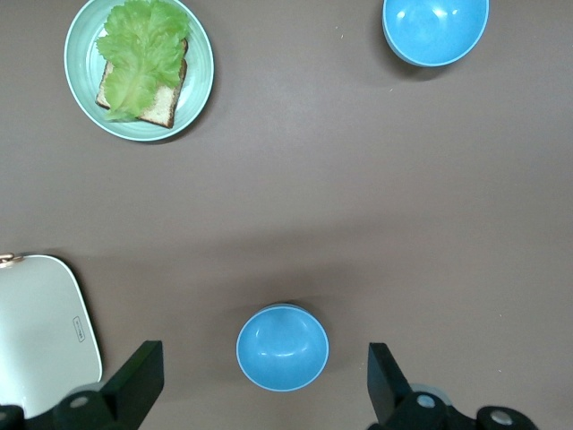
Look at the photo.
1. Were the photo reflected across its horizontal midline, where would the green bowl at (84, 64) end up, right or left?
left
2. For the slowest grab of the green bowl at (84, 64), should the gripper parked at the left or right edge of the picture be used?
right
